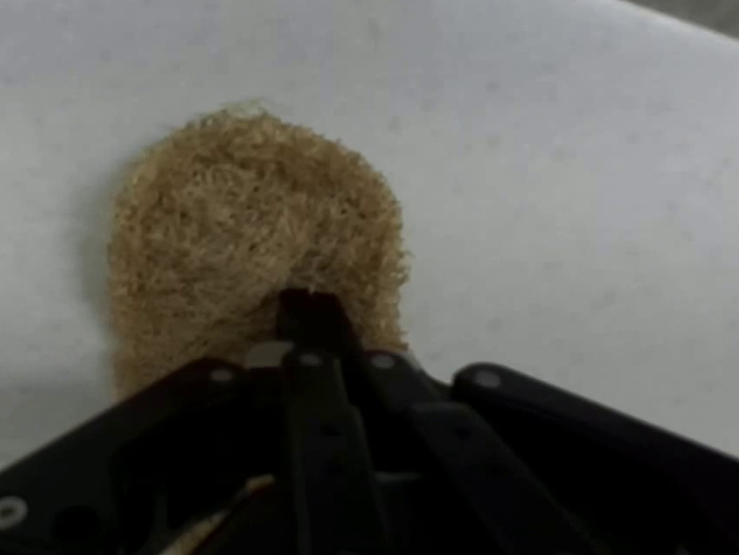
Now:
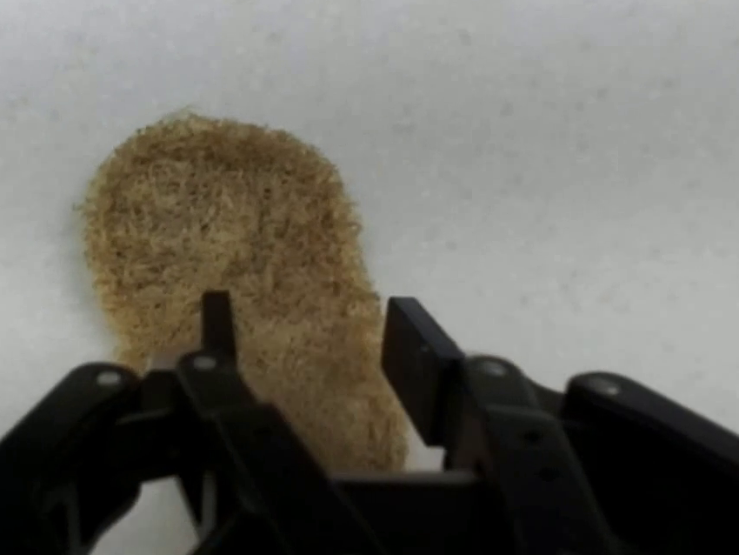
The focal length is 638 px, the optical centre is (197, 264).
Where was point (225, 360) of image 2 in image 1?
on the gripper
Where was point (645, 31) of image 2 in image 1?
[560, 92]
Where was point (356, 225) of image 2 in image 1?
moved
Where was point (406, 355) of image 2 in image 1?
on the gripper
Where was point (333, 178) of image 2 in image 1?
moved
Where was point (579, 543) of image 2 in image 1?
on the gripper
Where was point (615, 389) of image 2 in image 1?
on the gripper
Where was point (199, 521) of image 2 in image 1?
on the gripper
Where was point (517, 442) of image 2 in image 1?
on the gripper
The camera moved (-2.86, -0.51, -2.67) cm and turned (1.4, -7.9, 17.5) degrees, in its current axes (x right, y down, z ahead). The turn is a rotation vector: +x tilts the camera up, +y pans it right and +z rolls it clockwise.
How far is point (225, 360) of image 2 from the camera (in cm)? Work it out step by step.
In image 1: it moves with the camera, so can't triangulate
Depth ≈ 12.8 cm
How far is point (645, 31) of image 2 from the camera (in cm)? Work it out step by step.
In image 1: (560, 92)
Lens distortion: small
With the camera's turn undone = (560, 92) rotated by (-1.4, 7.9, -17.5) degrees = (607, -29)
Shift in y = -29 - 31 = -60 px
Pixels from centre = -29 - 264 = -293 px
Depth = (focal length * move down - pixels from centre * move ahead) / shift = (638 * (-0.51) - (-293) * (-2.67)) / (-60) = (-325.38 - 782.31) / (-60) = -1107.69 / (-60) = 18.5 cm
